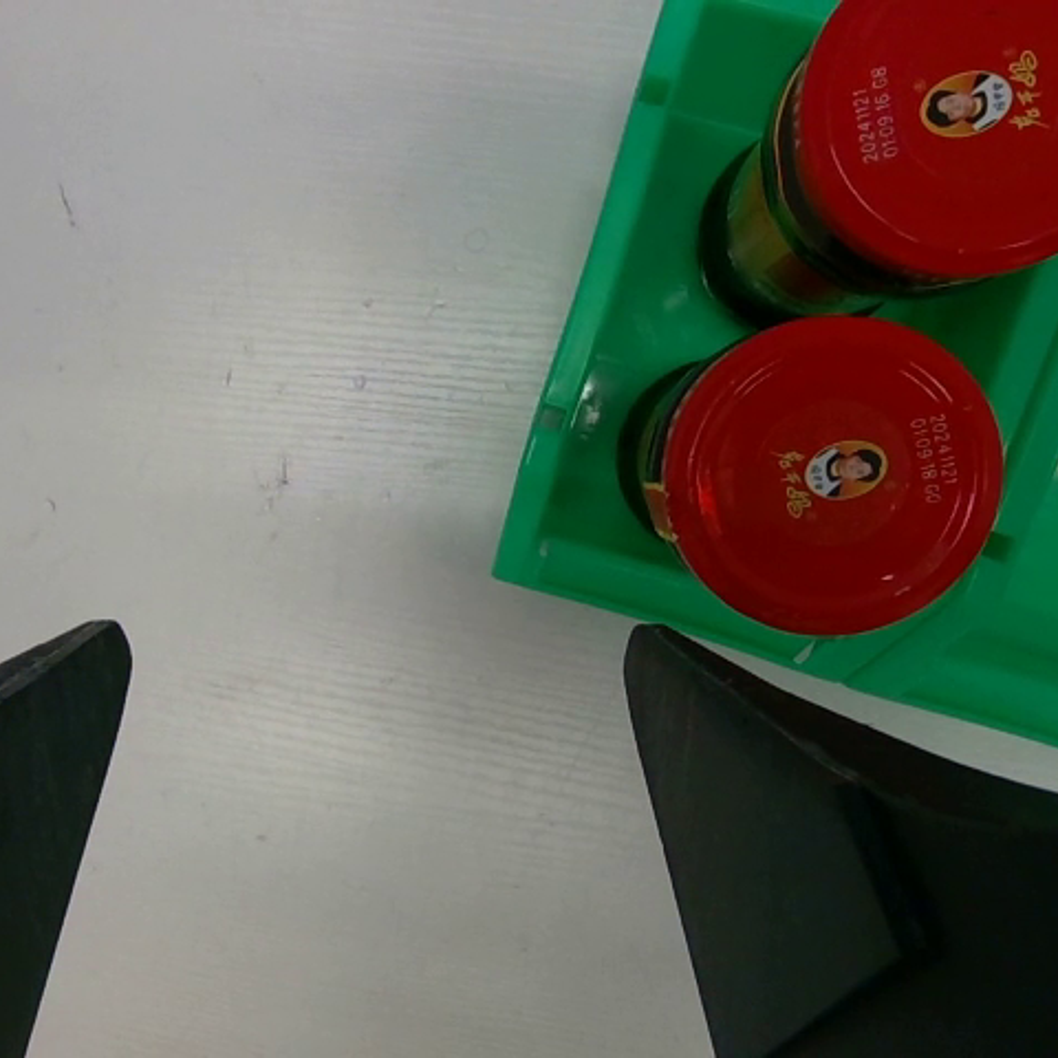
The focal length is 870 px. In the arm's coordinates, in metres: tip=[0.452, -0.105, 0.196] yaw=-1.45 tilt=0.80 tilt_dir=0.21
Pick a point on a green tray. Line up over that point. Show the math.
Green tray: at (1017, 651)
Where the gripper would land: (437, 549)
Gap right in the image ~ 0.203 m
Gap up in the image ~ -0.032 m
Image right, in the arm's axes = (cos(yaw), sin(yaw)) = (cos(-1.45), sin(-1.45)) = (0.121, -0.993)
Image up, in the arm's axes = (-sin(yaw), cos(yaw)) = (0.993, 0.121)
Move = gap right * image right + gap up * image up = 0.203 * (0.121, -0.993) + (-0.032) * (0.993, 0.121) = (-0.007, -0.205) m
Goal = tip + move = (0.452, -0.105) + (-0.007, -0.205) = (0.445, -0.310) m
Distance to move = sqrt((-0.007)**2 + (-0.205)**2) = 0.205 m
Lined up already (within 0.02 m)? 0.205 >= 0.02, so no
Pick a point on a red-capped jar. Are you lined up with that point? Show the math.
Red-capped jar: at (937, 153)
Where the gripper would land: (437, 549)
Gap right in the image ~ 0.105 m
Gap up in the image ~ 0.091 m
Image right, in the arm's axes = (cos(yaw), sin(yaw)) = (cos(-1.45), sin(-1.45)) = (0.121, -0.993)
Image up, in the arm's axes = (-sin(yaw), cos(yaw)) = (0.993, 0.121)
Move = gap right * image right + gap up * image up = 0.105 * (0.121, -0.993) + 0.091 * (0.993, 0.121) = (0.103, -0.093) m
Goal = tip + move = (0.452, -0.105) + (0.103, -0.093) = (0.555, -0.198) m
Distance to move = sqrt(0.103**2 + (-0.093)**2) = 0.139 m
Lined up (within 0.02 m)? 0.139 >= 0.02, so no
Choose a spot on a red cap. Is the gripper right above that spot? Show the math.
Red cap: at (836, 461)
Where the gripper would land: (437, 549)
Gap right in the image ~ 0.089 m
Gap up in the image ~ 0.031 m
Image right, in the arm's axes = (cos(yaw), sin(yaw)) = (cos(-1.45), sin(-1.45)) = (0.121, -0.993)
Image up, in the arm's axes = (-sin(yaw), cos(yaw)) = (0.993, 0.121)
Move = gap right * image right + gap up * image up = 0.089 * (0.121, -0.993) + 0.031 * (0.993, 0.121) = (0.042, -0.085) m
Goal = tip + move = (0.452, -0.105) + (0.042, -0.085) = (0.494, -0.190) m
Distance to move = sqrt(0.042**2 + (-0.085)**2) = 0.095 m
Lined up (within 0.02 m)? 0.095 >= 0.02, so no
